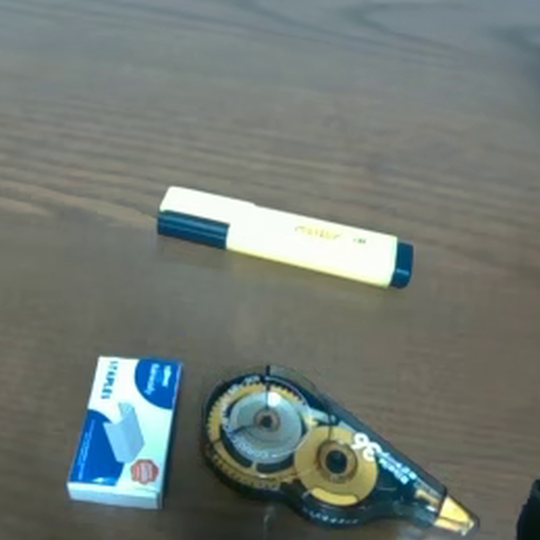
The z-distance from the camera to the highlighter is 0.31 metres.
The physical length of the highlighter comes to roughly 0.12 metres.
